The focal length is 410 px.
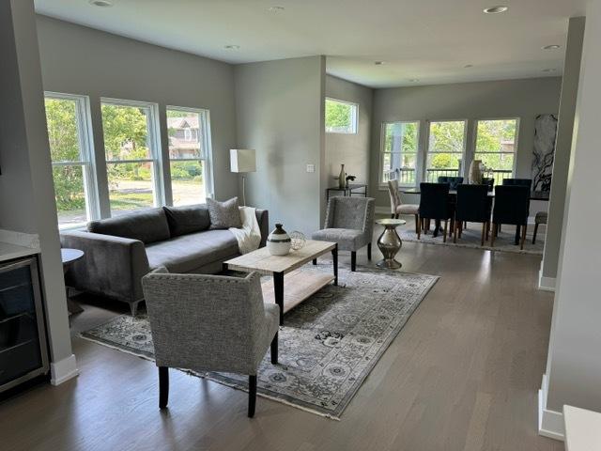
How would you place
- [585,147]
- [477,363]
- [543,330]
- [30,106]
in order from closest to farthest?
[585,147] < [30,106] < [477,363] < [543,330]

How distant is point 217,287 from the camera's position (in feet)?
6.88

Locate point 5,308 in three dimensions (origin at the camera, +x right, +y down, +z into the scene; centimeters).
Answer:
(-183, 51, 255)

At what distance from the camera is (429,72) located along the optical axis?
7.16m

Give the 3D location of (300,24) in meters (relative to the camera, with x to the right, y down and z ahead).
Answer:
(0.00, -2.08, 4.28)

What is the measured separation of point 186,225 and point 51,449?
10.7ft

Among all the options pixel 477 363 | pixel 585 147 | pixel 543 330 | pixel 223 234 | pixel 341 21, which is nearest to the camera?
pixel 585 147

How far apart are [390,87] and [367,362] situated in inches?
291

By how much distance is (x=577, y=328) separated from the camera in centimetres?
203

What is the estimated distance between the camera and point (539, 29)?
4.43 m

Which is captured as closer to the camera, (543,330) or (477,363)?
(477,363)

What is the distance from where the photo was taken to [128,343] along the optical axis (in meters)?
3.17

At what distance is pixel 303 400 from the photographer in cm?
244

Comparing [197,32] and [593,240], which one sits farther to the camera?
[197,32]

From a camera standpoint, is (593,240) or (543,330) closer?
(593,240)

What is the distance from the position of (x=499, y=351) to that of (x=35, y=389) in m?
3.17

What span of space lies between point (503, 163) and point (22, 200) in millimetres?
8180

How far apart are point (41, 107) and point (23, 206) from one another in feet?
2.03

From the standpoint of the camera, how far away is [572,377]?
2072mm

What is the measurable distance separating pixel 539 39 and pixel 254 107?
3.84 meters

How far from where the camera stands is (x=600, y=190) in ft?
6.15

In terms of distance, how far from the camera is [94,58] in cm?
443

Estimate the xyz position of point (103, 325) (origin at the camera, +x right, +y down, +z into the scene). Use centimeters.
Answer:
(-167, 85, 350)
